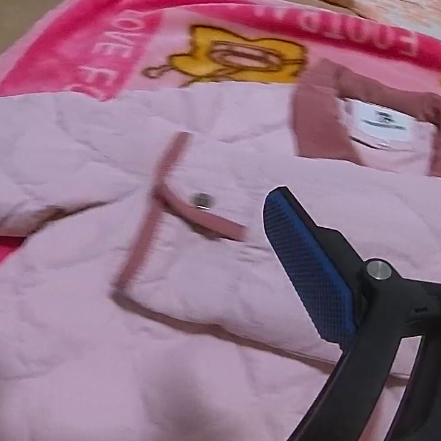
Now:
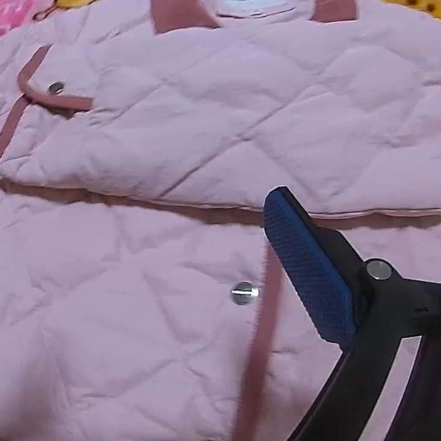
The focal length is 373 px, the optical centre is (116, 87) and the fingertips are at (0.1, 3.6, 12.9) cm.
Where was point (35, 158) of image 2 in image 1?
[171, 285]
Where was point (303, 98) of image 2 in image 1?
[430, 266]
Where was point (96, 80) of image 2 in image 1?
[246, 203]
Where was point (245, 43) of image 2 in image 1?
[392, 196]
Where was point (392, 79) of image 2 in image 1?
out of view
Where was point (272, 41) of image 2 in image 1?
[415, 200]
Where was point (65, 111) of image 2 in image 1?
[206, 231]
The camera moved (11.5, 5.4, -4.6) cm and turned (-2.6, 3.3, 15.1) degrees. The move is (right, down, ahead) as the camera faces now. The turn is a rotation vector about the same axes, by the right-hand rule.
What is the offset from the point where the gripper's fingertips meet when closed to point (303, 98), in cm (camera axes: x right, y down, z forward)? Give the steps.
Same point in image 1: (430, 266)
Lens distortion: too large to triangulate
Depth ≈ 22.9 cm
Right of the camera ≈ 12.6 cm
Down from the camera ≈ 0.7 cm
From the fingertips = (right, down, depth) - fingertips = (12.6, 0.7, 22.9) - (0.1, 3.6, 12.9) = (12.5, -2.9, 10.0) cm
Between the fingers? no
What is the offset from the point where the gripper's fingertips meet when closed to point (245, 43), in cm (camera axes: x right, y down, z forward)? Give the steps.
Same point in image 1: (392, 196)
Lens distortion: too large to triangulate
Depth ≈ 27.6 cm
Right of the camera ≈ 10.0 cm
Down from the camera ≈ -3.5 cm
From the fingertips = (right, down, depth) - fingertips = (10.0, -3.5, 27.6) - (0.1, 3.6, 12.9) = (9.9, -7.1, 14.7) cm
Between the fingers? no
